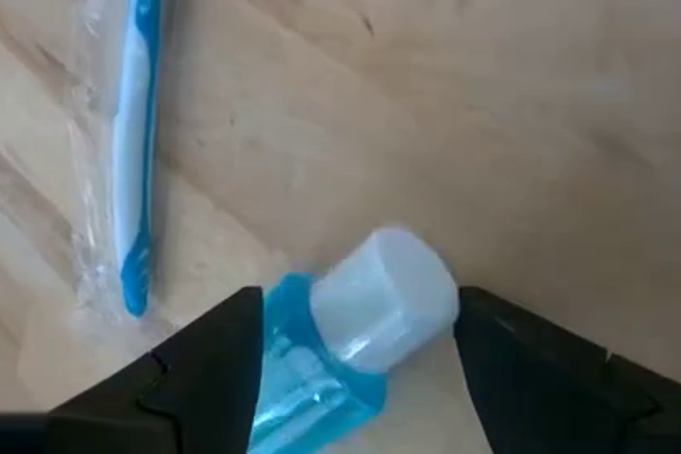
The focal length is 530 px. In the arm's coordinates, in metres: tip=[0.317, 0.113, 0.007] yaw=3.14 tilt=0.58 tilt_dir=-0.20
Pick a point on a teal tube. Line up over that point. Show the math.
Teal tube: pixel (346, 335)
Where the gripper would land: (360, 305)
Gap right in the picture ~ 0.001 m
Gap up in the picture ~ -0.004 m
Picture right, in the arm's axes = (cos(yaw), sin(yaw)) = (cos(3.14), sin(3.14)) = (-1.000, 0.002)
Picture up, in the arm's axes = (-sin(yaw), cos(yaw)) = (-0.002, -1.000)
Move = gap right * picture right + gap up * picture up = 0.001 * (-1.000, 0.002) + (-0.004) * (-0.002, -1.000) = (-0.001, 0.004) m
New position = tip + move = (0.317, 0.113) + (-0.001, 0.004) = (0.316, 0.117) m
Distance to move = sqrt((-0.001)**2 + 0.004**2) = 0.004 m
Lined up before moving (within 0.02 m)? 0.004 < 0.02, so yes
